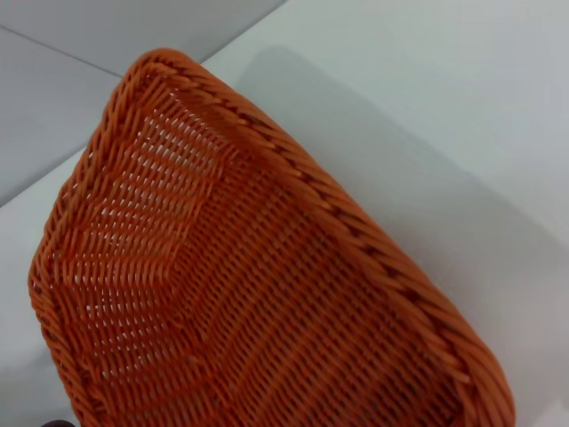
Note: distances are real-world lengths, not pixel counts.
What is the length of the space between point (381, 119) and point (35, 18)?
27.3 centimetres

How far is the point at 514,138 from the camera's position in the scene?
339mm

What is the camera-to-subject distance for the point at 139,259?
47.0 centimetres

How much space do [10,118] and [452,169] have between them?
0.387m

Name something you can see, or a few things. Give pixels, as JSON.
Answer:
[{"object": "orange basket", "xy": [249, 294]}]

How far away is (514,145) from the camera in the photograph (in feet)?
1.110

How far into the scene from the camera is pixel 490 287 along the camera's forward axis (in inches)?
13.10

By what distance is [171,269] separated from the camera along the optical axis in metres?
0.485

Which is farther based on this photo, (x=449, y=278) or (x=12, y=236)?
(x=12, y=236)

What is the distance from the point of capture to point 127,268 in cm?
46.5

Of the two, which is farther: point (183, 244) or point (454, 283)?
point (183, 244)

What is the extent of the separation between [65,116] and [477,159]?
374mm

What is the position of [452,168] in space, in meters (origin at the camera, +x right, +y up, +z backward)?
(0.107, 0.031, -0.359)

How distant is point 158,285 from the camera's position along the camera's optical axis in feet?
1.552

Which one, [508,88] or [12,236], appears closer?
[508,88]

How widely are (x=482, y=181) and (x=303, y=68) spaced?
18.4 centimetres

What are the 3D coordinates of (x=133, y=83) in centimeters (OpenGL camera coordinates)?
(-10.7, 9.0, -36.9)

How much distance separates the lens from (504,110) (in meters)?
0.346
